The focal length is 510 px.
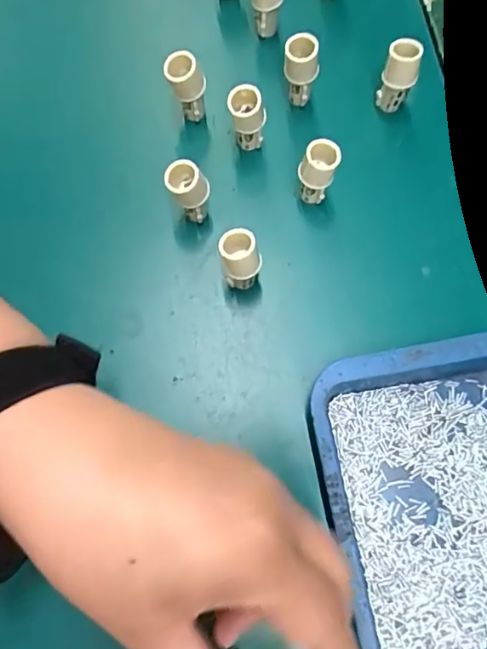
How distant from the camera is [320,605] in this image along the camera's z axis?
0.546ft

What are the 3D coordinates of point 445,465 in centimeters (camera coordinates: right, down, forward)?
(10.3, 7.2, 25.8)

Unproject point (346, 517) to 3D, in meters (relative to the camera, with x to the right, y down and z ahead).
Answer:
(0.048, 0.090, 0.235)

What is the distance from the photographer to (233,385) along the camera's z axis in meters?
0.276

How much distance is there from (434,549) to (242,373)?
0.130 m

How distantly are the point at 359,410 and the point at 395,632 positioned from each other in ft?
0.337

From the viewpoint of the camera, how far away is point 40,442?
173 mm

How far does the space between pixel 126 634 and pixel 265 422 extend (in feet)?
0.402

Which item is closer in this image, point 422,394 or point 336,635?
point 336,635

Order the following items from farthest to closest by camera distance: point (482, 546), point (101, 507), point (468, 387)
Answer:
1. point (468, 387)
2. point (482, 546)
3. point (101, 507)

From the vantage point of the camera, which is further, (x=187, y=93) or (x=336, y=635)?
(x=187, y=93)

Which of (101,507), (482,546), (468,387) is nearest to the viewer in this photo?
(101,507)

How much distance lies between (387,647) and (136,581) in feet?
0.455

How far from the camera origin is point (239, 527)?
165 mm

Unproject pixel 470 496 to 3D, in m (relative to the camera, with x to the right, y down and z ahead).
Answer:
(0.114, 0.087, 0.254)

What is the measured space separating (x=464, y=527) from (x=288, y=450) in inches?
3.70

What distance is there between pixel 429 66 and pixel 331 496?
0.272 metres

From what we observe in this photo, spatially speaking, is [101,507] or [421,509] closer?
[101,507]

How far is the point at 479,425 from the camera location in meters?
0.266

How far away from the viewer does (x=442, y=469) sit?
0.258 metres

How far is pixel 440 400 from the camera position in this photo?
26.9 centimetres

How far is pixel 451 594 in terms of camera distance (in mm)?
240

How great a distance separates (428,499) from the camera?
0.840 ft
